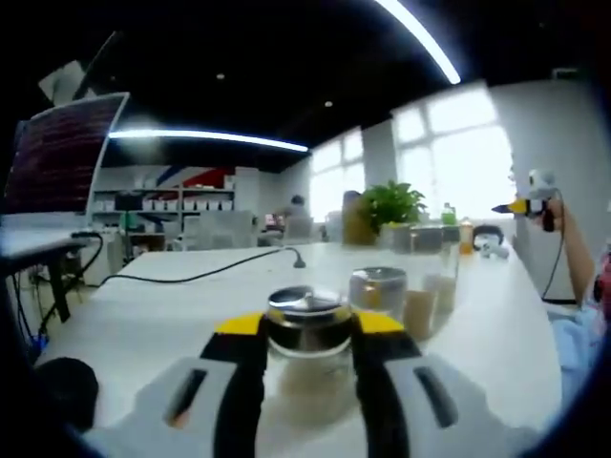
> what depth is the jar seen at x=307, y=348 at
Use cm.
8.3
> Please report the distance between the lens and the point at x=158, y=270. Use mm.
441
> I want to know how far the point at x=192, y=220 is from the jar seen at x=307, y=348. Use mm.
2372
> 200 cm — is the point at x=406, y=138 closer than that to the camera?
No.
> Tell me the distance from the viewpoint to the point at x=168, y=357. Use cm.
12.3
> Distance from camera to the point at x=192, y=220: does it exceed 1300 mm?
Yes.
